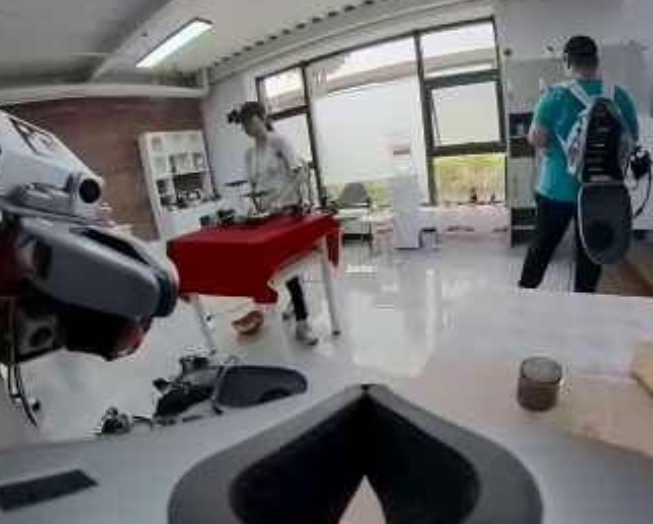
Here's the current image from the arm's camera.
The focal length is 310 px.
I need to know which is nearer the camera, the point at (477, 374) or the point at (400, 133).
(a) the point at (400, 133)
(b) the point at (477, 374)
(b) the point at (477, 374)
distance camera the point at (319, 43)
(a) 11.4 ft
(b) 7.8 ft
(a) 11.4 ft
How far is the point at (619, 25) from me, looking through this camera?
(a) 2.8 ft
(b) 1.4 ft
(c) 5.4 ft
(c) 5.4 ft
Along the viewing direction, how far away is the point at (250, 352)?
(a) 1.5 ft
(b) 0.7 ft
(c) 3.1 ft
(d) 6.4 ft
(d) 6.4 ft
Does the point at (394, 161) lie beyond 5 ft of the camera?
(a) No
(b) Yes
(b) Yes
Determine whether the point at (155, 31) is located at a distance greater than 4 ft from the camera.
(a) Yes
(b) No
(a) Yes
